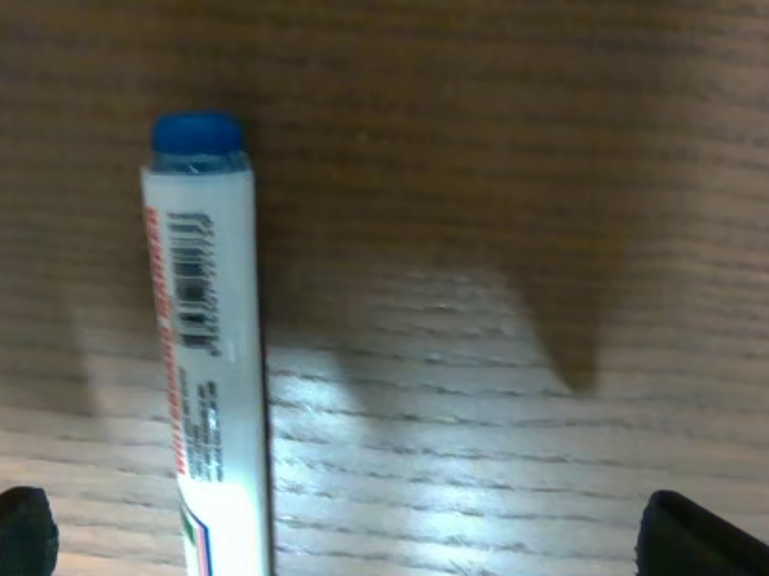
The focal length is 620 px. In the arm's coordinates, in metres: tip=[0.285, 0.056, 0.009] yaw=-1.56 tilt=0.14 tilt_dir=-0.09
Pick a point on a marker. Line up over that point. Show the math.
Marker: pixel (199, 182)
Spot straight below the gripper: (330, 448)
Gap right in the image ~ -0.018 m
Gap up in the image ~ 0.051 m
Image right, in the arm's axes = (cos(yaw), sin(yaw)) = (cos(-1.56), sin(-1.56)) = (0.011, -1.000)
Image up, in the arm's axes = (-sin(yaw), cos(yaw)) = (1.000, 0.011)
Move = gap right * image right + gap up * image up = -0.018 * (0.011, -1.000) + 0.051 * (1.000, 0.011) = (0.051, 0.019) m
New position = tip + move = (0.285, 0.056) + (0.051, 0.019) = (0.336, 0.075) m
Length of the move = sqrt(0.051**2 + 0.019**2) = 0.054 m
Lined up already (within 0.02 m)? 0.054 >= 0.02, so no
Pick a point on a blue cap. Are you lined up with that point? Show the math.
Blue cap: pixel (189, 132)
Spot straight below the gripper: (330, 448)
Gap right in the image ~ -0.019 m
Gap up in the image ~ 0.057 m
Image right, in the arm's axes = (cos(yaw), sin(yaw)) = (cos(-1.56), sin(-1.56)) = (0.011, -1.000)
Image up, in the arm's axes = (-sin(yaw), cos(yaw)) = (1.000, 0.011)
Move = gap right * image right + gap up * image up = -0.019 * (0.011, -1.000) + 0.057 * (1.000, 0.011) = (0.057, 0.020) m
New position = tip + move = (0.285, 0.056) + (0.057, 0.020) = (0.342, 0.076) m
Length of the move = sqrt(0.057**2 + 0.020**2) = 0.060 m
Lined up (within 0.02 m)? 0.060 >= 0.02, so no
